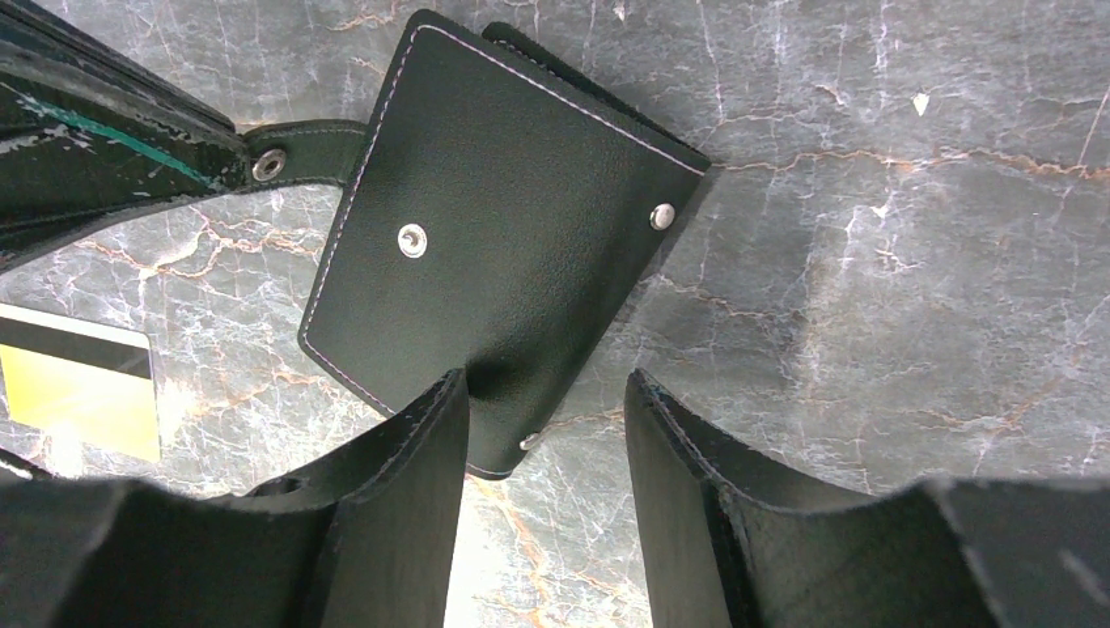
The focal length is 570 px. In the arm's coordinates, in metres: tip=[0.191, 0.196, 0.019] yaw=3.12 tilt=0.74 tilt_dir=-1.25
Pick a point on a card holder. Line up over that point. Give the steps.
Card holder: pixel (521, 183)
Going straight down, the gripper lands at: (546, 379)
Offset right in the image ≈ -0.004 m
Offset up in the image ≈ 0.051 m
Image right, in the arm's axes = (cos(yaw), sin(yaw)) = (cos(3.12), sin(3.12)) = (-1.000, 0.022)
Image up, in the arm's axes = (-sin(yaw), cos(yaw)) = (-0.022, -1.000)
Move = offset right × image right + offset up × image up = -0.004 × (-1.000, 0.022) + 0.051 × (-0.022, -1.000) = (0.003, -0.051) m
Goal = tip + move = (0.191, 0.196) + (0.003, -0.051) = (0.194, 0.145) m
Length of the move = √(0.003² + (-0.051)²) = 0.051 m
Lined up before moving (within 0.02 m)? 0.051 ≥ 0.02, so no
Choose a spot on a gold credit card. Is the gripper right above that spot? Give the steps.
Gold credit card: pixel (75, 363)
Going straight down, the gripper lands at: (546, 379)
Offset right in the image ≈ -0.206 m
Offset up in the image ≈ -0.016 m (measured in the arm's xy plane; from this camera angle, the point appears above the landing spot)
Image right, in the arm's axes = (cos(yaw), sin(yaw)) = (cos(3.12), sin(3.12)) = (-1.000, 0.022)
Image up, in the arm's axes = (-sin(yaw), cos(yaw)) = (-0.022, -1.000)
Move = offset right × image right + offset up × image up = -0.206 × (-1.000, 0.022) + (-0.016) × (-0.022, -1.000) = (0.206, 0.011) m
Goal = tip + move = (0.191, 0.196) + (0.206, 0.011) = (0.397, 0.207) m
Length of the move = √(0.206² + 0.011²) = 0.206 m
Lined up (within 0.02 m)? 0.206 ≥ 0.02, so no
